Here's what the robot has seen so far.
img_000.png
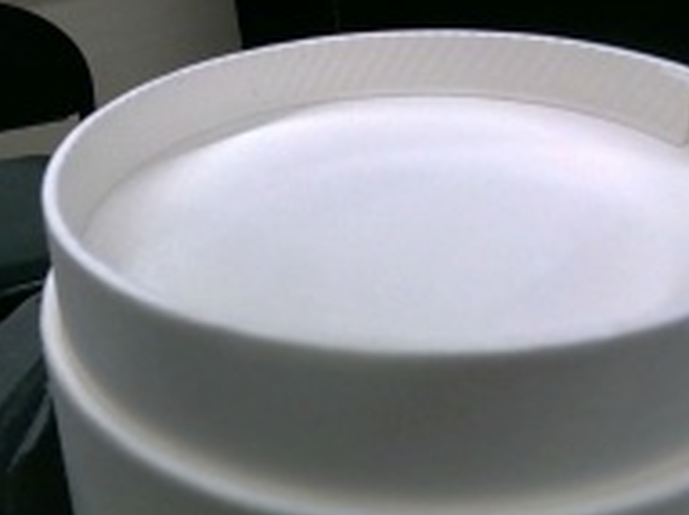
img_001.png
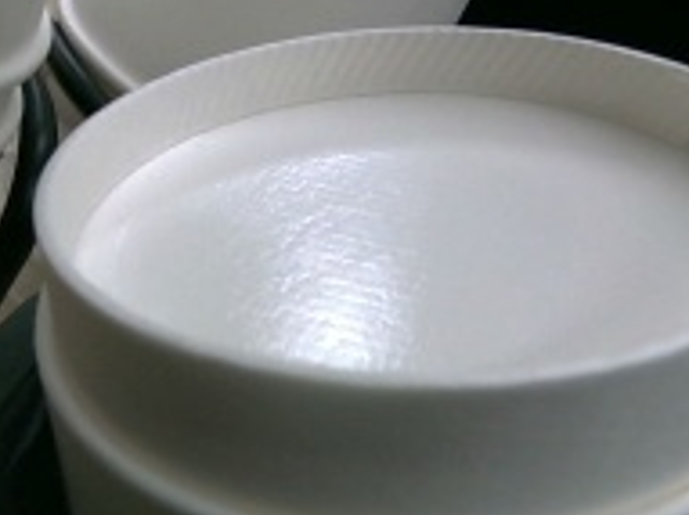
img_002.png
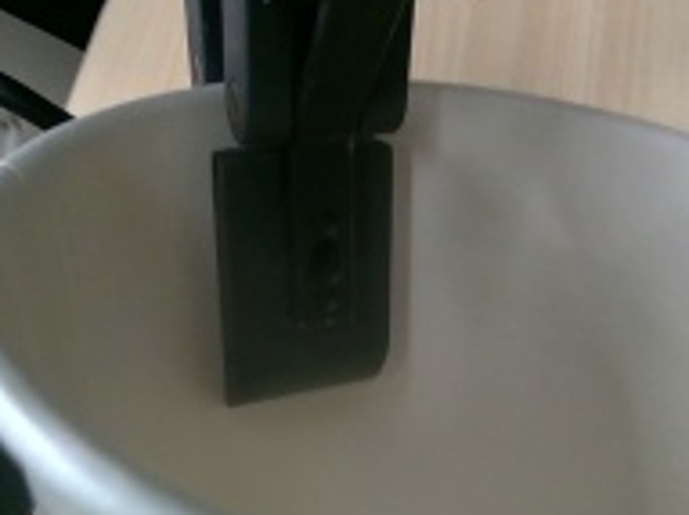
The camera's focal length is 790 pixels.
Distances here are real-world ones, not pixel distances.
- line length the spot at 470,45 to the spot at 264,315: 19.0cm
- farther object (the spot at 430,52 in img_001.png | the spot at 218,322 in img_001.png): the spot at 430,52 in img_001.png
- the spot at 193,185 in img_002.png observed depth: 9.4cm
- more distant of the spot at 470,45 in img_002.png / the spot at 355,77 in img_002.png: the spot at 470,45 in img_002.png
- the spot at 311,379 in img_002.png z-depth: 10.2cm
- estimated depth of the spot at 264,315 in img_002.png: 9.4cm
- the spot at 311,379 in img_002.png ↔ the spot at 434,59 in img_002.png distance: 19.3cm
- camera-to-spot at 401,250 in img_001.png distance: 7.7cm
